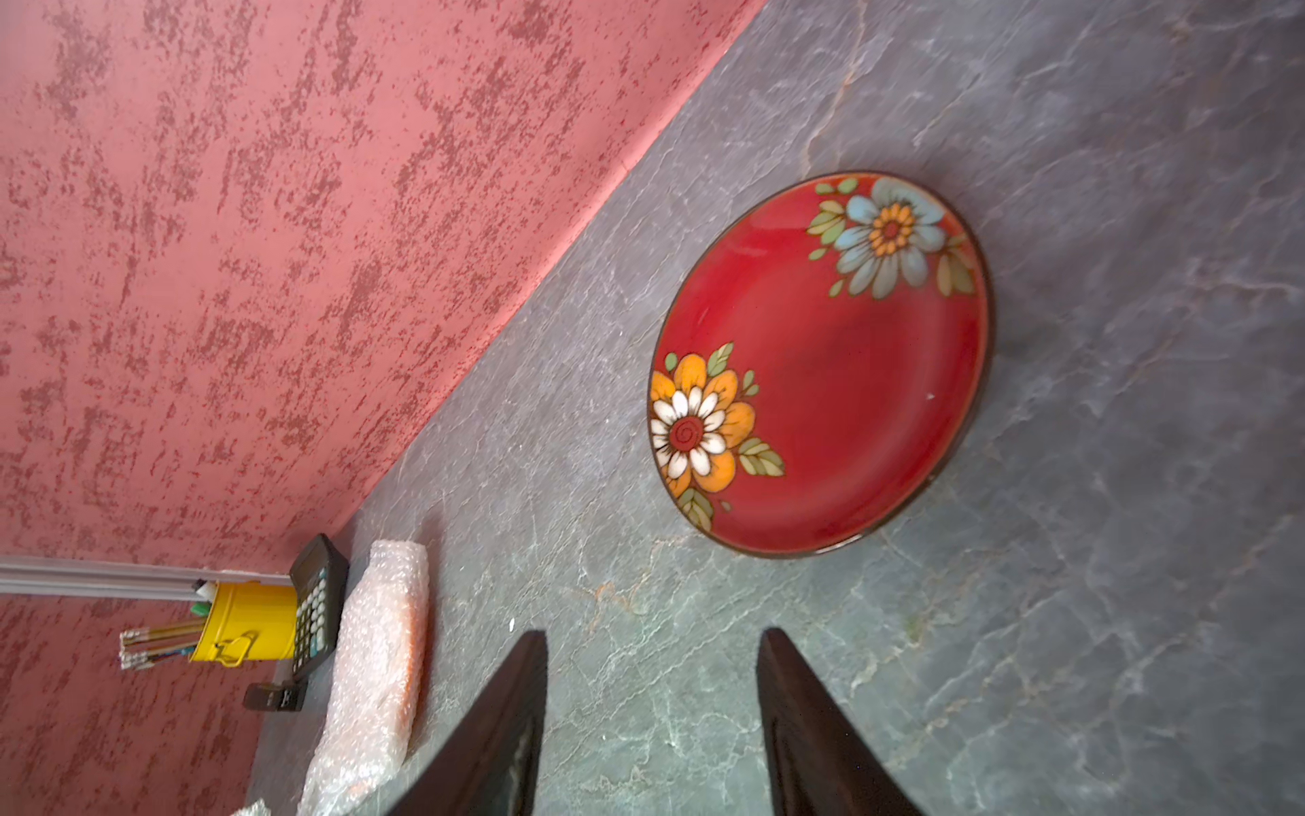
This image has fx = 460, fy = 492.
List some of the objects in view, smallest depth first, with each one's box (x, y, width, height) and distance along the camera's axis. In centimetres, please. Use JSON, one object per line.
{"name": "red floral plate", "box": [648, 173, 344, 383], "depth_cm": 19.6}
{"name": "bubble wrap package", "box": [298, 541, 131, 275], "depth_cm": 36.7}
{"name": "black plastic object", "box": [244, 683, 63, 29], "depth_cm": 57.9}
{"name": "yellow cup", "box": [191, 583, 107, 85], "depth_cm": 60.0}
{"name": "black calculator", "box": [290, 534, 58, 147], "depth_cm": 60.3}

